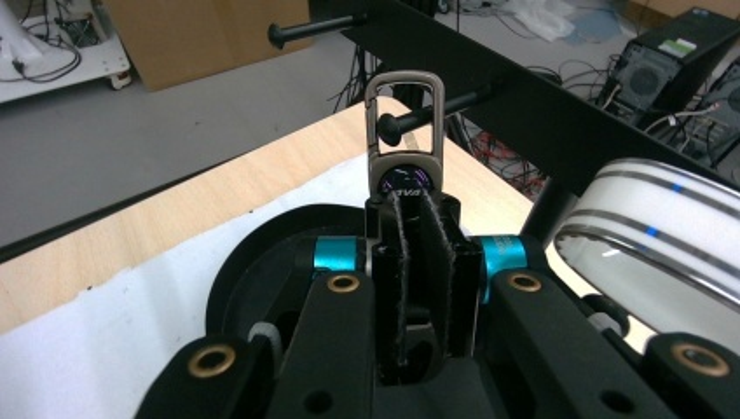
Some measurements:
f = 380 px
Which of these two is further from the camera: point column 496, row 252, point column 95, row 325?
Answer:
Point column 95, row 325, I'd say.
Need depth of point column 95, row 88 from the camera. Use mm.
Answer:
Its depth is about 1538 millimetres.
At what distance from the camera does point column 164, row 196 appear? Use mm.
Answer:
Roughly 356 millimetres.
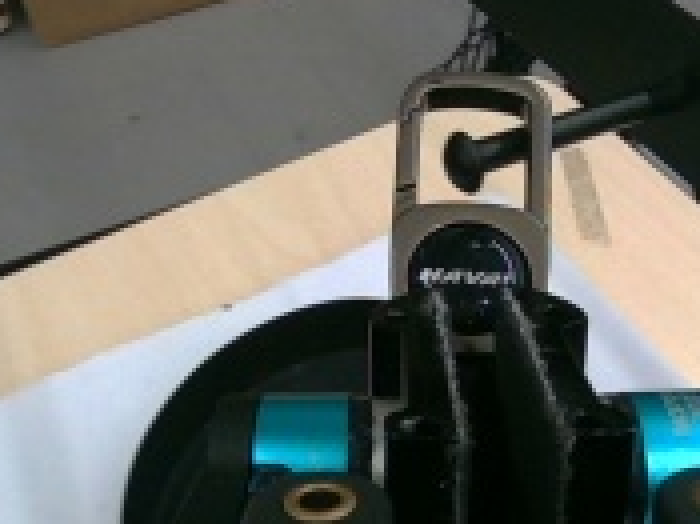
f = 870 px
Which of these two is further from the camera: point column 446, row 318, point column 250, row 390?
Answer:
Point column 250, row 390, I'd say.
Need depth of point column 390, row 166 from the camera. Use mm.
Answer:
Its depth is about 437 millimetres.
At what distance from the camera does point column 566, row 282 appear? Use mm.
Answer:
Roughly 366 millimetres.
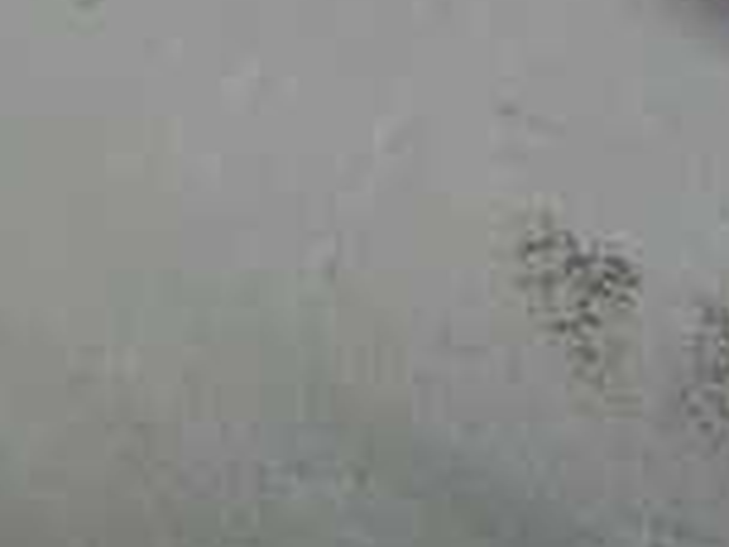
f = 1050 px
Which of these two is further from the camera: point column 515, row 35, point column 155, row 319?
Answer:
Point column 515, row 35, I'd say.
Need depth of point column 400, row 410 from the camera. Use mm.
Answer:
Its depth is about 150 millimetres.
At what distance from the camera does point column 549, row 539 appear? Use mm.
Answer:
Roughly 141 millimetres.
